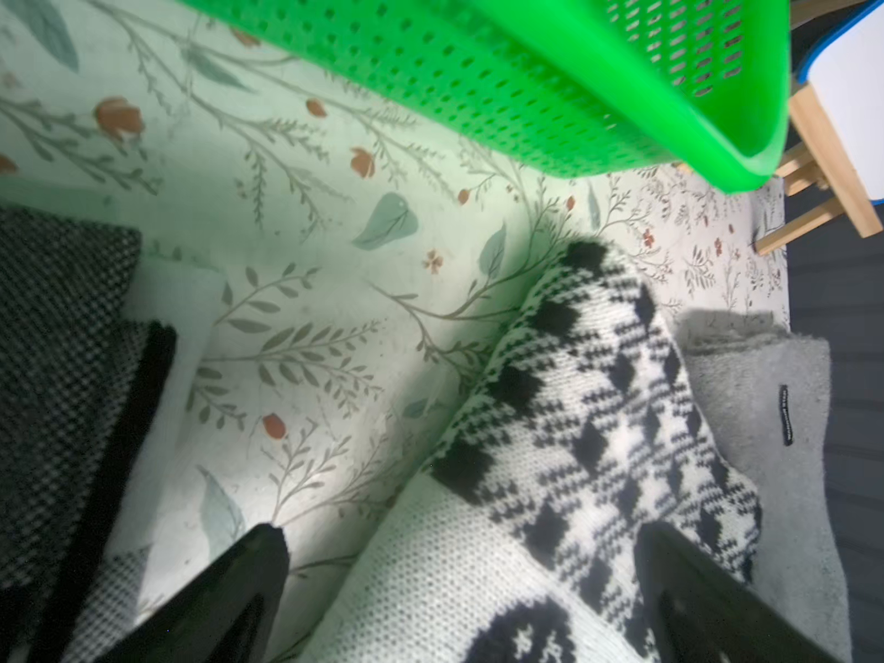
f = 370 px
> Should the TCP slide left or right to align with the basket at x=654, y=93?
Right
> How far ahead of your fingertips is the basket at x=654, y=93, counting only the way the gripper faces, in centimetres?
5.5 cm
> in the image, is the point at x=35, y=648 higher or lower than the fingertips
Lower
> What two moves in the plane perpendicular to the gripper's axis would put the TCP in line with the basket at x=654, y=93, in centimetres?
Right 5.4 cm, up 9.6 cm
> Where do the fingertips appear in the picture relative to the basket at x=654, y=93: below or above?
Below
